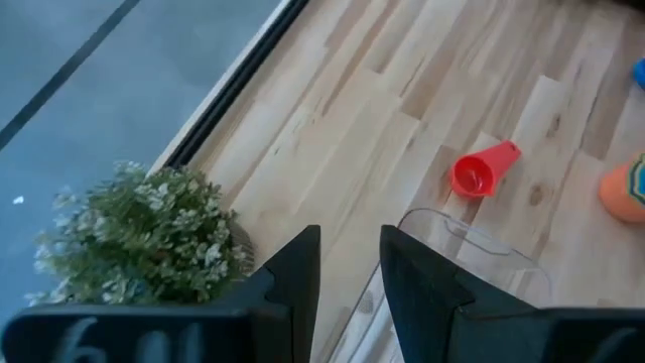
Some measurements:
<question>How big is the gap between the gripper tips and the small potted plant?</question>
<answer>Around 20.6 cm</answer>
